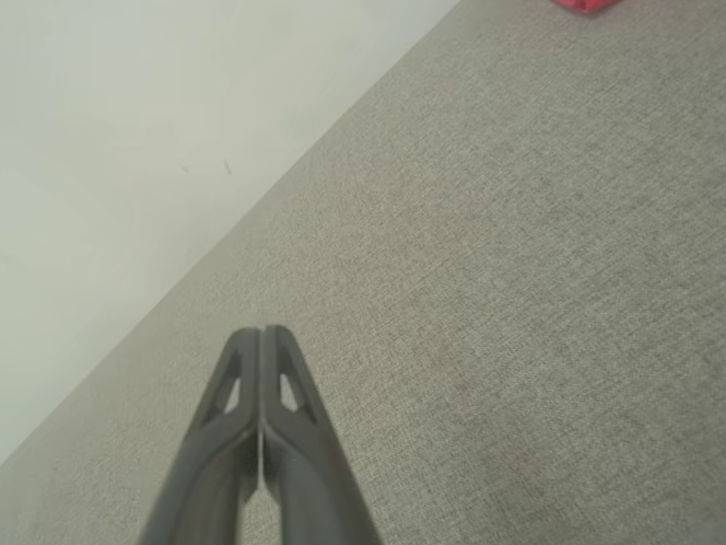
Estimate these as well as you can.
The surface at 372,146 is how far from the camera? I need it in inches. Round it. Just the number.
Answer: 16
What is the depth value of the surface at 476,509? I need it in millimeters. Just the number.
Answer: 167
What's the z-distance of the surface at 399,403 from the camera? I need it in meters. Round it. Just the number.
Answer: 0.21
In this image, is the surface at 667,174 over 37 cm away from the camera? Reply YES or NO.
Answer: NO.
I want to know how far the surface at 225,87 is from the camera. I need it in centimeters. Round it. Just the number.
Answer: 58
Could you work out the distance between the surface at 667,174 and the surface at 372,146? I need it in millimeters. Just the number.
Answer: 225
